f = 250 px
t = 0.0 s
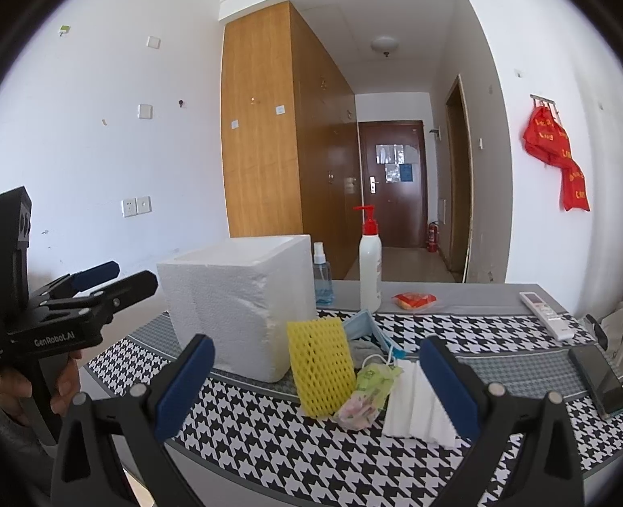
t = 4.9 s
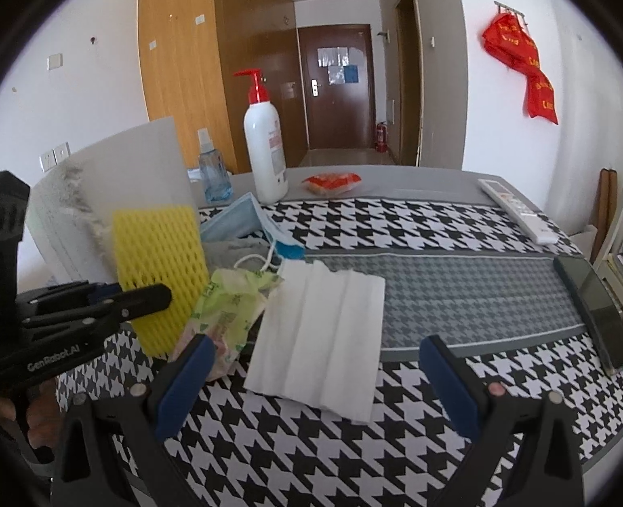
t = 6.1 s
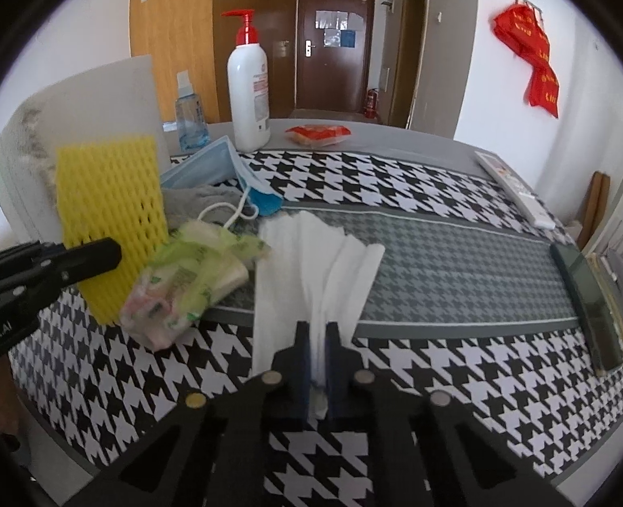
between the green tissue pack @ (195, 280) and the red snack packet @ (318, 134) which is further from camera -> The red snack packet.
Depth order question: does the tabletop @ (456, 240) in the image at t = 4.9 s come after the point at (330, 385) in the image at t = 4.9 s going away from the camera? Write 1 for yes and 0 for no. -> 1
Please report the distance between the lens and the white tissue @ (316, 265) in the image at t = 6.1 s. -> 0.15 metres.
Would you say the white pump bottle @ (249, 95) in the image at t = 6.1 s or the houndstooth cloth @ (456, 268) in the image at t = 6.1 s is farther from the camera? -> The white pump bottle.
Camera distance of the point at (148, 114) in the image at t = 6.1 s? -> 0.19 metres.
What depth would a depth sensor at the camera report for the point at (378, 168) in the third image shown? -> 0.27 metres.
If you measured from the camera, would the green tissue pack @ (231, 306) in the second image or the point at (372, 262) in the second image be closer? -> The green tissue pack @ (231, 306) in the second image.
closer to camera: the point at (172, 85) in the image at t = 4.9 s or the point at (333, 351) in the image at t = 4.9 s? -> The point at (333, 351) in the image at t = 4.9 s.
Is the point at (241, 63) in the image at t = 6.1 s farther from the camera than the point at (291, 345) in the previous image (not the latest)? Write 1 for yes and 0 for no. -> 1
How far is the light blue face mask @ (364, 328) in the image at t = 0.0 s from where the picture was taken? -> 0.38 metres.
